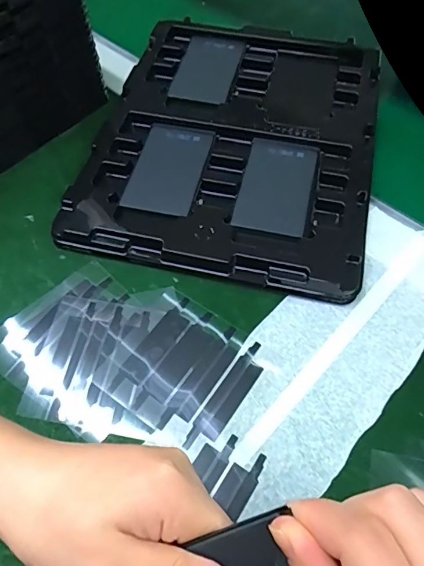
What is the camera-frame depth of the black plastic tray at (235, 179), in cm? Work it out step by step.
Opposite edges: (62, 199), (364, 261)
Real size across the line of sight ≈ 25.5 cm
Size in pixels = √((364 - 62)² + (261 - 199)²) = 308 px
Focal length ≈ 450 px
Depth = focal length · real size / size in pixels = 450 · 25.5 / 308 = 37.3 cm
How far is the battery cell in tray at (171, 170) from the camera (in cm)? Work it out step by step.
Opposite edges: (178, 127), (150, 212)
Real size across the line of sight ≈ 7.0 cm
Size in pixels = √((178 - 150)² + (212 - 127)²) = 89 px
Depth = focal length · real size / size in pixels = 450 · 7.0 / 89 = 35.4 cm
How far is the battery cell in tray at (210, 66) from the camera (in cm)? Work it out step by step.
Opposite edges: (216, 37), (193, 101)
Real size across the line of sight ≈ 6.3 cm
Size in pixels = √((216 - 193)² + (101 - 37)²) = 68 px
Depth = focal length · real size / size in pixels = 450 · 6.3 / 68 = 41.7 cm
